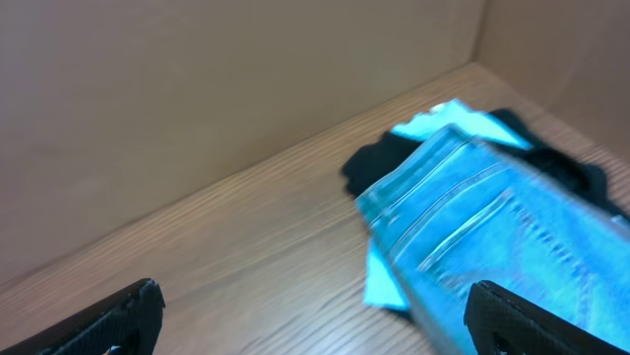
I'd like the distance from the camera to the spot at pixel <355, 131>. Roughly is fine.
56 centimeters

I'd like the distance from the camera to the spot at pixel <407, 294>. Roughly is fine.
37 centimeters

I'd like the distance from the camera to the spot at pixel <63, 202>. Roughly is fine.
43 centimeters

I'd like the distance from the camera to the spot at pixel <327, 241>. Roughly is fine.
45 centimeters

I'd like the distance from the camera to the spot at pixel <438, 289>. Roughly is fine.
35 centimeters

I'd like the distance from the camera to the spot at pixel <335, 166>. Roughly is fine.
53 centimeters

